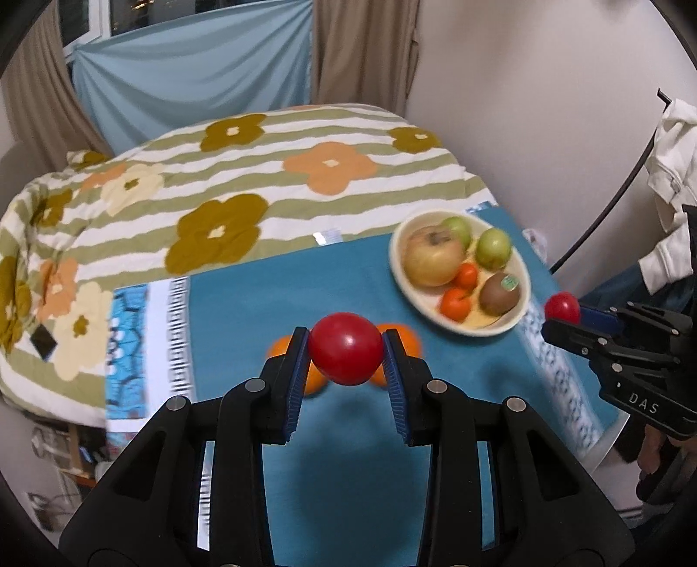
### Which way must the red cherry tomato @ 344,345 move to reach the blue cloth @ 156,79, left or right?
left

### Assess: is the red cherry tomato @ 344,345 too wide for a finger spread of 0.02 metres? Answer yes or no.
yes

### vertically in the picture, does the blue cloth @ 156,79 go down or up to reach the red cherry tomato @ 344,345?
down

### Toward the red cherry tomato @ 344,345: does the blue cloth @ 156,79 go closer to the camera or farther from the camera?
closer

